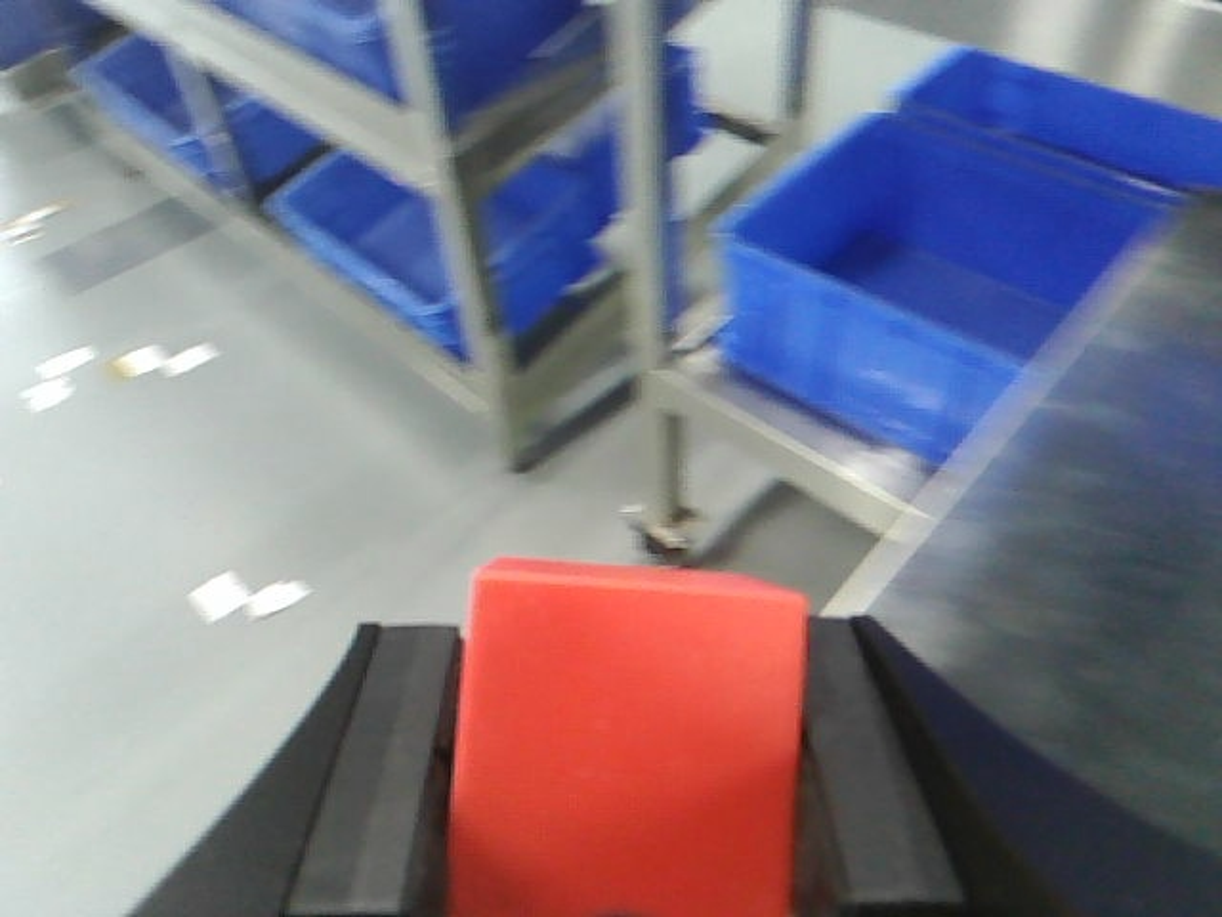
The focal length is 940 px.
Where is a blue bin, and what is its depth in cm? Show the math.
Position in the image: (902, 272)
Edges: (857, 124), (1055, 325)
Size in the image = √((1055 − 857)² + (325 − 124)²) = 282 px
True size ≈ 31.7 cm
Distance from the camera = focal length × true size / size in the image = 940 × 31.7 / 282 = 105.7 cm
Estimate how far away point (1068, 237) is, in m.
1.019
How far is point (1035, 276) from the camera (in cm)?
106.4
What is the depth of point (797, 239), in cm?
107.6
